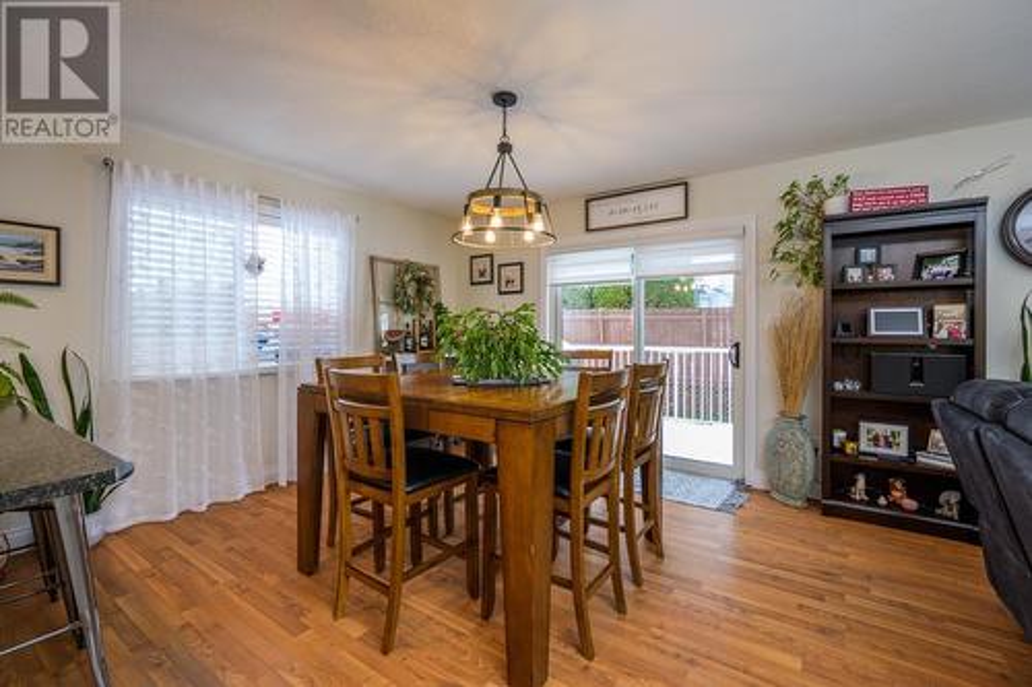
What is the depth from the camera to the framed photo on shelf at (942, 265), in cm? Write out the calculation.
Edges: (914, 267), (968, 263)
Physical size across the line of sight ~ 30.8 cm
Size in the image = sqrt((968 - 914)**2 + (267 - 263)**2) = 54 px
Focal length ~ 470 px
Depth = focal length * physical size / size in the image = 470 * 30.8 / 54 = 268.1 cm
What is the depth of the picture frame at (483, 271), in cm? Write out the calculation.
Edges: (481, 253), (481, 285)
Physical size across the line of sight ~ 32.1 cm
Size in the image = 285 - 253 = 32 px
Depth = focal length * physical size / size in the image = 470 * 32.1 / 32 = 471.5 cm
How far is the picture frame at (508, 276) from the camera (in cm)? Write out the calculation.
Edges: (510, 262), (510, 295)
Physical size across the line of sight ~ 32.3 cm
Size in the image = 295 - 262 = 33 px
Depth = focal length * physical size / size in the image = 470 * 32.3 / 33 = 460.0 cm
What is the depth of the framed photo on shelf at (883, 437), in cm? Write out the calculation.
Edges: (857, 436), (909, 442)
Physical size across the line of sight ~ 31.7 cm
Size in the image = sqrt((909 - 857)**2 + (442 - 436)**2) = 52 px
Depth = focal length * physical size / size in the image = 470 * 31.7 / 52 = 286.5 cm
